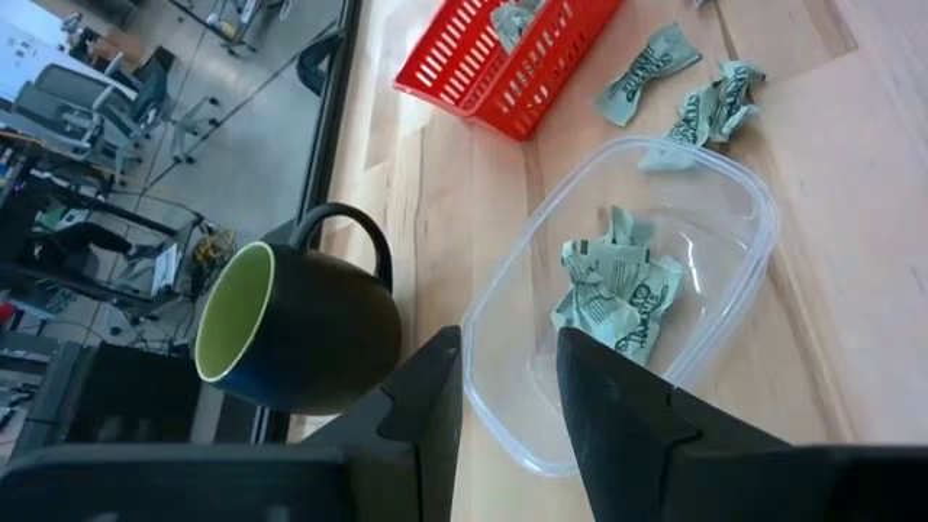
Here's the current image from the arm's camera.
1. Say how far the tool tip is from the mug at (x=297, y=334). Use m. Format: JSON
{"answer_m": 0.18}
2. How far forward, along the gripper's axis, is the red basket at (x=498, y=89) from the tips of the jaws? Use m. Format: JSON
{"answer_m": 0.20}
